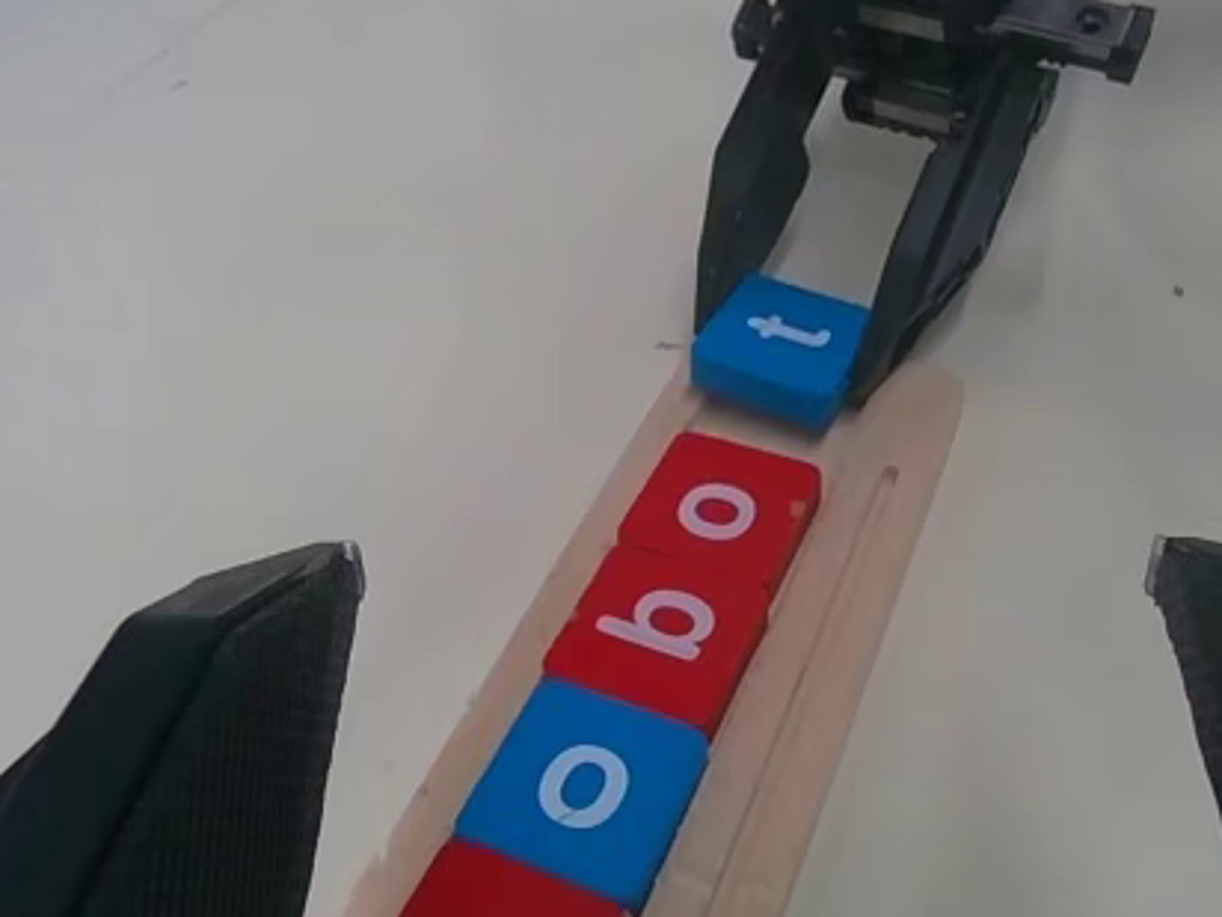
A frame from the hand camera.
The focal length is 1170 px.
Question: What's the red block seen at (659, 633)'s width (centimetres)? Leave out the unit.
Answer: 3

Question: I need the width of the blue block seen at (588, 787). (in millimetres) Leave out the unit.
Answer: 32

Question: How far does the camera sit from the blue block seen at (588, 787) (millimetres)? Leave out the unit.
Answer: 180

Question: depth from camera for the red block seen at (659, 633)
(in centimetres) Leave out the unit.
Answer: 20

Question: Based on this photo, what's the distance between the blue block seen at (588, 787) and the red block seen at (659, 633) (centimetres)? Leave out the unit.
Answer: 3

